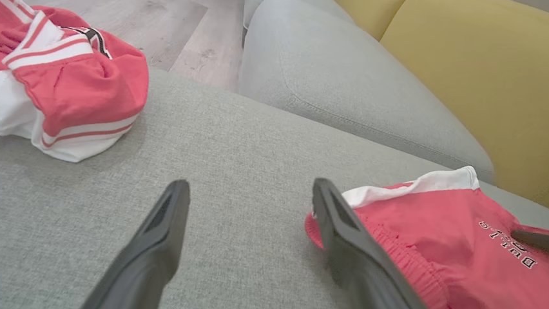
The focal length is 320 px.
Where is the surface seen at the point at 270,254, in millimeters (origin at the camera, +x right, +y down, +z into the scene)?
(-3, 68, 211)

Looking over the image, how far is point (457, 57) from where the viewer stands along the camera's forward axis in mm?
1055

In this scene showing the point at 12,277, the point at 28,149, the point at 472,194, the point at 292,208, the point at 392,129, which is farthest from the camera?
the point at 392,129

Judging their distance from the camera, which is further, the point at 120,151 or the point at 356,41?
the point at 356,41

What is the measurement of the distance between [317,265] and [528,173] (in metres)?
0.73

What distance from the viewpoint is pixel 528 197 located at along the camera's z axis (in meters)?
0.71

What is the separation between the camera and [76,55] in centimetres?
20.8

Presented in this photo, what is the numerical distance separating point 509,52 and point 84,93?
104.0 centimetres

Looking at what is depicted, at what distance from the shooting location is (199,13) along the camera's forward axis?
1950 mm

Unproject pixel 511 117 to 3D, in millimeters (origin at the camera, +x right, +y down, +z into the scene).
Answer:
(579, -91, 801)

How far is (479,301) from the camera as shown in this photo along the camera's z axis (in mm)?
193

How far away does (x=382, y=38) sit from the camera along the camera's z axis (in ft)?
5.22

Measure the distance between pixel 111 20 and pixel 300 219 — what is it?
148.8 centimetres

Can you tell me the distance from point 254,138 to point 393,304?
0.27 m

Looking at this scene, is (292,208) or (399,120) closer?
(292,208)

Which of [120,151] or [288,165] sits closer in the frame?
[120,151]

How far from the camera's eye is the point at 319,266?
0.721 feet

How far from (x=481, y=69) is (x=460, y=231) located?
2.808ft

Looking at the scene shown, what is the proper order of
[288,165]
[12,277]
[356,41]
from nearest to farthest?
1. [12,277]
2. [288,165]
3. [356,41]

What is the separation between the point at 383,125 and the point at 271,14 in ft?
2.38

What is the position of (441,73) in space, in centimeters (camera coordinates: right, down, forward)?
(55.8, -27.1, 109.8)

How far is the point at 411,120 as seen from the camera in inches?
27.23

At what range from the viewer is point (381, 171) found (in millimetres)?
374
